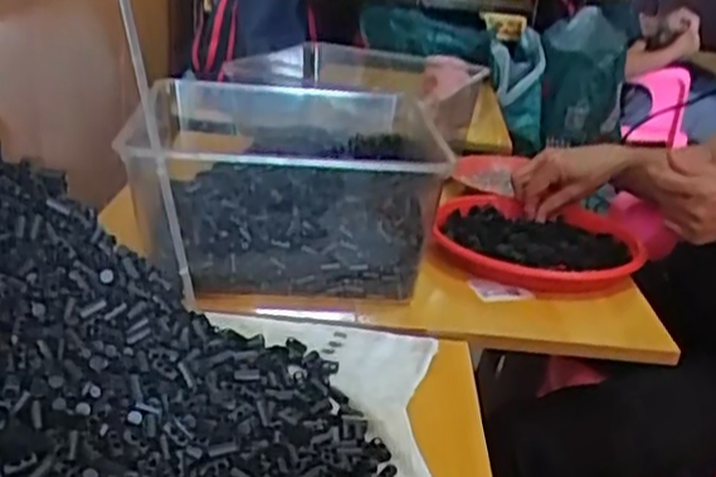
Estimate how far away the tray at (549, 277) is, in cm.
96.6
